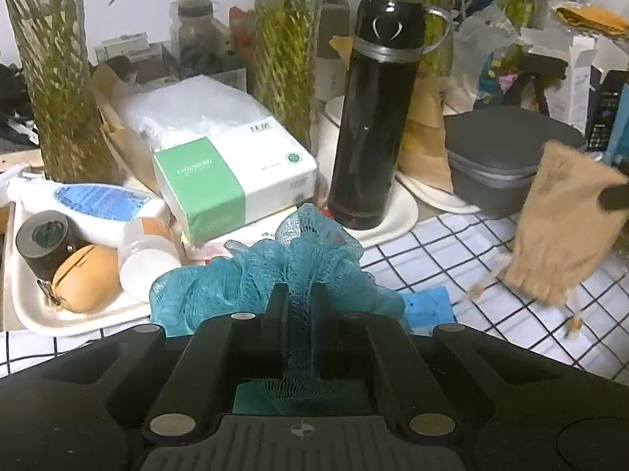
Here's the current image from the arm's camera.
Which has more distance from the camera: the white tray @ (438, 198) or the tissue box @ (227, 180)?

white tray

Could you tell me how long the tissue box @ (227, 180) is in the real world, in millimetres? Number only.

135

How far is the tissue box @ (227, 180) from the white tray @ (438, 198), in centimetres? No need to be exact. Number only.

26

